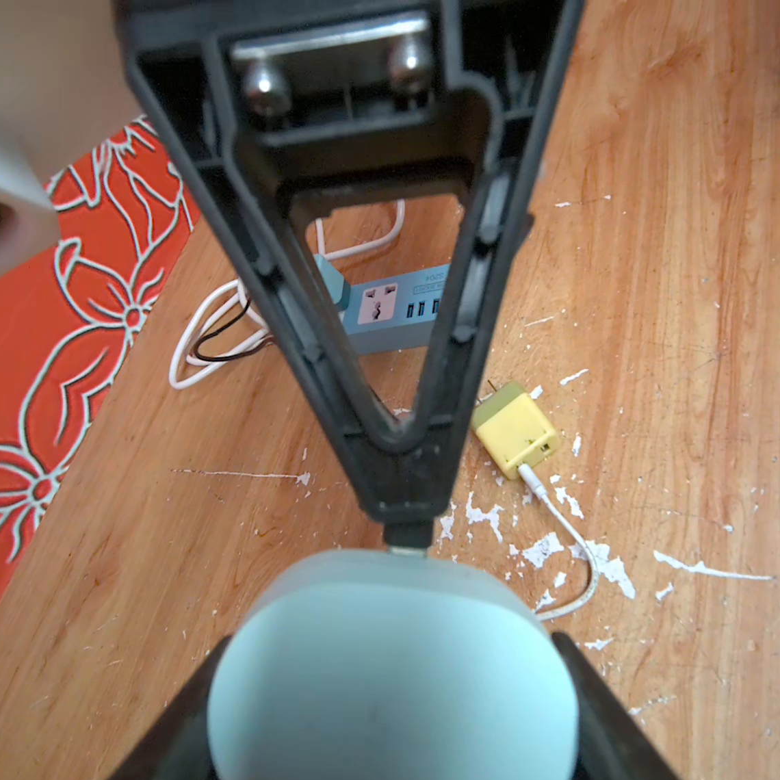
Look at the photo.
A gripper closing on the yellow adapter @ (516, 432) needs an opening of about 4.0 cm.
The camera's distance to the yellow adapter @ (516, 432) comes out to 28.4 cm.
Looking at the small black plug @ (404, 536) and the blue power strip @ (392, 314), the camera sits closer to the small black plug.
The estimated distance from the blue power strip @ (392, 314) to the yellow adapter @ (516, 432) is 14.1 cm.
